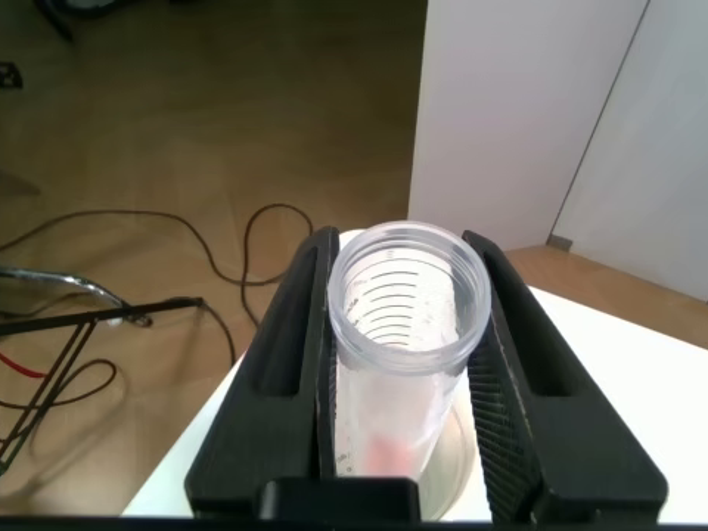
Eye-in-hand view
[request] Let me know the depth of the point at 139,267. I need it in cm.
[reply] 134.2cm
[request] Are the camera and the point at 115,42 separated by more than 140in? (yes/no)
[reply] no
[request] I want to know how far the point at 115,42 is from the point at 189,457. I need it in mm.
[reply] 2507mm
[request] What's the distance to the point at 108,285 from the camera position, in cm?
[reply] 130.5cm
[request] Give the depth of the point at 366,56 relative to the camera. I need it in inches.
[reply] 81.3in
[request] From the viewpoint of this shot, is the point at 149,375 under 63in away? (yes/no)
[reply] yes
